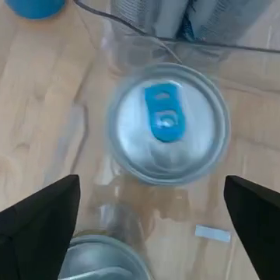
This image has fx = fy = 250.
Give the up/down error between the gripper's forward axis and the blue-tabbed can seen at (167, 124), measured in the wrist camera view. Reply in plain English.
Relative to where the jaws point in the wrist view, the blue-tabbed can seen at (167, 124) is 27 mm up.
If I'm looking through this camera, how far away is the blue-tabbed can seen at (167, 124)? Reply in plain English.
The distance from the camera to the blue-tabbed can seen at (167, 124) is 102 mm.
Need the left-right offset of the blue-tabbed can seen at (167, 124) wrt the fingertips. Reply in plain English.
The horizontal offset in the image from the tool tip to the blue-tabbed can seen at (167, 124) is 3 mm right.
